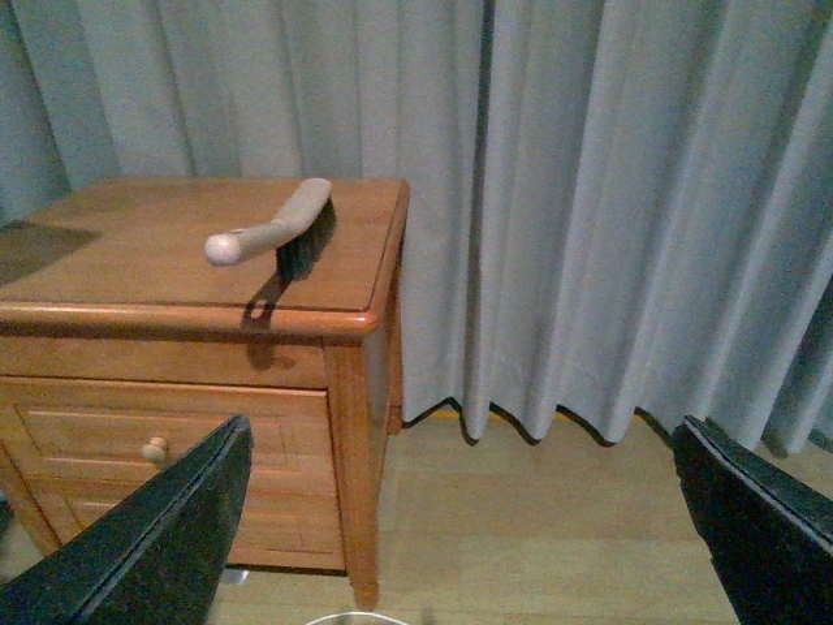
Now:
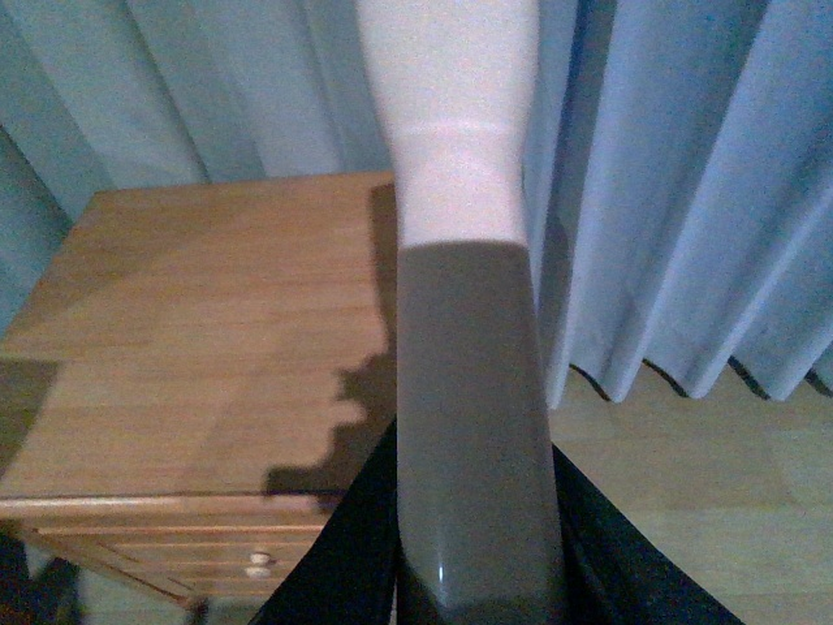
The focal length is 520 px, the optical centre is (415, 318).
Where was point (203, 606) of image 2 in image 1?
hidden
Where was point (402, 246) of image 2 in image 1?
moved
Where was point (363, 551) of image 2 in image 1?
on the gripper
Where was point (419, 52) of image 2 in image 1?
out of view
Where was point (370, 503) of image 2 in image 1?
on the gripper
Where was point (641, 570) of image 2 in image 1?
on the gripper
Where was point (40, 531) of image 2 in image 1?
out of view
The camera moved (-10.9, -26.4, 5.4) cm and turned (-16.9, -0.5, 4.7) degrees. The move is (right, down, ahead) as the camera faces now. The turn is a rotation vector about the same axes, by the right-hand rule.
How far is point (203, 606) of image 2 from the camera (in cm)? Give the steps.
Same point in image 1: hidden, so can't triangulate
Estimated depth ~ 76.1 cm
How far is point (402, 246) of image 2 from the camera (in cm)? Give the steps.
Same point in image 1: it moved, so can't triangulate
Estimated depth ~ 9.2 cm
